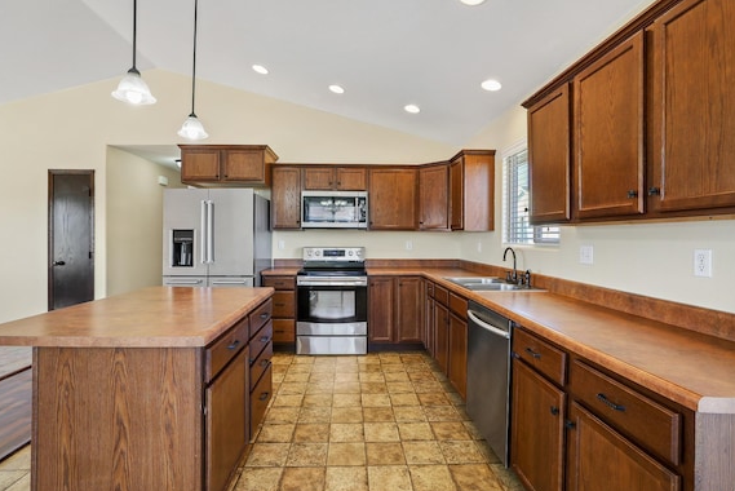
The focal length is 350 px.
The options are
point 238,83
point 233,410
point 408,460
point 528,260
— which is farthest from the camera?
point 238,83

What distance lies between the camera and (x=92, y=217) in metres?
4.45

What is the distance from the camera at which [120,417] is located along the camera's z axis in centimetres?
134

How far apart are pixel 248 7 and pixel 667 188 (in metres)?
2.84

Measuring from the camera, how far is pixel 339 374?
3.42 meters

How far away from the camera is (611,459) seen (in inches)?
46.1

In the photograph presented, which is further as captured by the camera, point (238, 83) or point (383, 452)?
point (238, 83)

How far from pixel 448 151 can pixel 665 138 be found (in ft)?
11.4

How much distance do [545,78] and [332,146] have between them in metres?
2.65

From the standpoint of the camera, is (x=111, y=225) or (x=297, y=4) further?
(x=111, y=225)

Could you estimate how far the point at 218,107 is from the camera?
14.8 ft

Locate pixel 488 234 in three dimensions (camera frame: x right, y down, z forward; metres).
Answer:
(1.27, -0.12, 3.76)

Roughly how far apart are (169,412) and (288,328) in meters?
2.58

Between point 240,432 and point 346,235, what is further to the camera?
point 346,235

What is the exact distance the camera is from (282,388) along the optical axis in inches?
121

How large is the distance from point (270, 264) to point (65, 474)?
324 cm

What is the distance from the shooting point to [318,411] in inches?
105

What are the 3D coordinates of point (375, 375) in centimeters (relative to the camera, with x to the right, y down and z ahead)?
(7, 124, 340)

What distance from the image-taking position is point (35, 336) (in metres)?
1.25

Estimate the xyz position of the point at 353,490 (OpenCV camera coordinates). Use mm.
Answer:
(-77, 1279, 1854)

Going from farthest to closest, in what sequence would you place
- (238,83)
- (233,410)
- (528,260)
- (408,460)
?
(238,83)
(528,260)
(408,460)
(233,410)

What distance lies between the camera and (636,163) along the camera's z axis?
1.44 m

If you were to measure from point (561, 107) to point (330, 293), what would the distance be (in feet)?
9.08
